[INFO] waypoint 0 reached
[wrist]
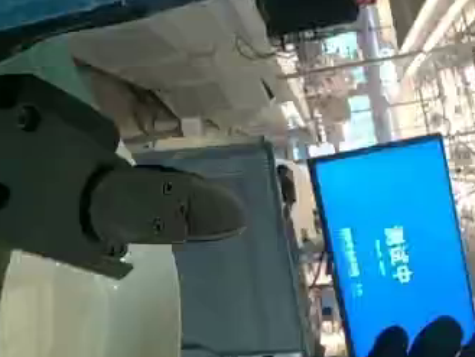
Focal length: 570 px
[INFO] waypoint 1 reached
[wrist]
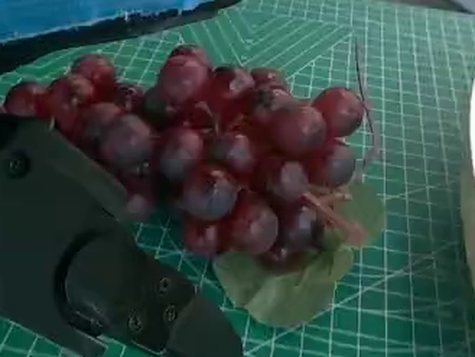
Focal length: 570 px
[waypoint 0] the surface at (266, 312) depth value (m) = 1.24
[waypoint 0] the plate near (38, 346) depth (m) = 0.36
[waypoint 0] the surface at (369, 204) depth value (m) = 1.45
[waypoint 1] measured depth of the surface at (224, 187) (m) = 0.19
